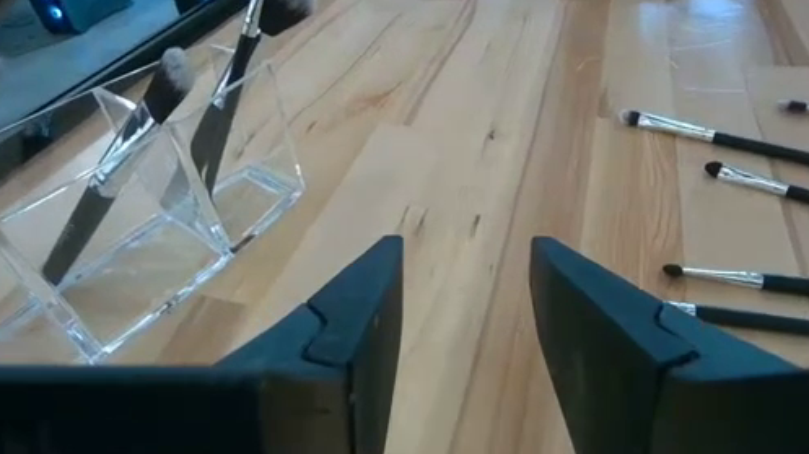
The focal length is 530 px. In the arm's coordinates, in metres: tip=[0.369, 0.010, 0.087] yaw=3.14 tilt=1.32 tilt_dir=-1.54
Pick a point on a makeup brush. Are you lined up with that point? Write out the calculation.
Makeup brush: at (651, 122)
Going straight down, the gripper lands: below the image
Gap right in the image ≈ 0.113 m
Gap up in the image ≈ 0.187 m
Image right, in the arm's axes = (cos(yaw), sin(yaw)) = (cos(3.14), sin(3.14)) = (-1.000, 0.002)
Image up, in the arm's axes = (-sin(yaw), cos(yaw)) = (-0.002, -1.000)
Move = gap right × image right + gap up × image up = 0.113 × (-1.000, 0.002) + 0.187 × (-0.002, -1.000) = (-0.113, -0.187) m
Goal = tip + move = (0.369, 0.010) + (-0.113, -0.187) = (0.256, -0.177) m
Distance to move = √((-0.113)² + (-0.187)²) = 0.218 m
Lined up (within 0.02 m)? 0.218 ≥ 0.02, so no
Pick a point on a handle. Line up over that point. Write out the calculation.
Handle: at (764, 148)
Going straight down, the gripper lands: below the image
Gap right in the image ≈ 0.159 m
Gap up in the image ≈ 0.153 m
Image right, in the arm's axes = (cos(yaw), sin(yaw)) = (cos(3.14), sin(3.14)) = (-1.000, 0.002)
Image up, in the arm's axes = (-sin(yaw), cos(yaw)) = (-0.002, -1.000)
Move = gap right × image right + gap up × image up = 0.159 × (-1.000, 0.002) + 0.153 × (-0.002, -1.000) = (-0.159, -0.153) m
Goal = tip + move = (0.369, 0.010) + (-0.159, -0.153) = (0.210, -0.143) m
Distance to move = √((-0.159)² + (-0.153)²) = 0.221 m
Lined up before moving (within 0.02 m)? 0.221 ≥ 0.02, so no
